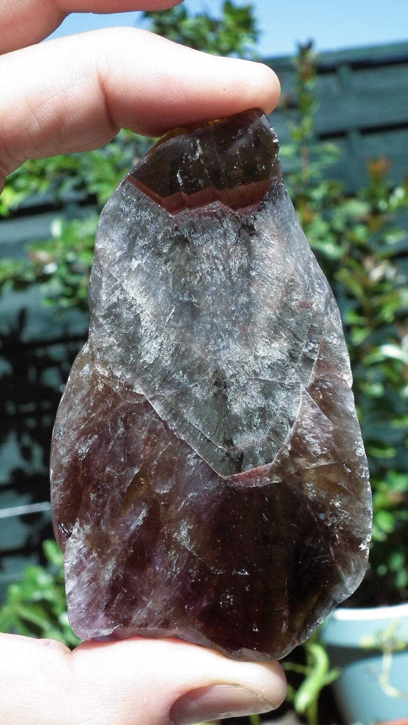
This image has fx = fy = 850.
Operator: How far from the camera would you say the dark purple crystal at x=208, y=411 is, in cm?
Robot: 15.0 cm
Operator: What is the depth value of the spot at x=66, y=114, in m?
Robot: 0.176 m
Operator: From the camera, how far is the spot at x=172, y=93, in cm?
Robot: 16.5 cm
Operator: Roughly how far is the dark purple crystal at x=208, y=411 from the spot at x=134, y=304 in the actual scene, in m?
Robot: 0.023 m
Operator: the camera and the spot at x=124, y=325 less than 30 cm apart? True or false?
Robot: true
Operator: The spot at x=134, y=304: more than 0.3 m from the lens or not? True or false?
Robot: false
